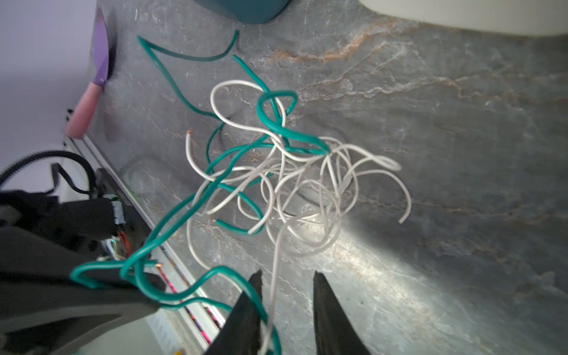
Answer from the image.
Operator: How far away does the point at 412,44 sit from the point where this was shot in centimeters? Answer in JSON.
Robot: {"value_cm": 12}
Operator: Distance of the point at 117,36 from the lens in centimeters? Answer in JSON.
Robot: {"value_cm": 33}
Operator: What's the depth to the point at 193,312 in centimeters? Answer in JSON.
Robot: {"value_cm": 25}
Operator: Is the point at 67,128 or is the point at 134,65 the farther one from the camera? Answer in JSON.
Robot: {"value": "point at 67,128"}
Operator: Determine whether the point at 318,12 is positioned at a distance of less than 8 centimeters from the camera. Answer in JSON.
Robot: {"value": false}
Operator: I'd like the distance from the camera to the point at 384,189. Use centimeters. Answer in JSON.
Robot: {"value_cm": 13}
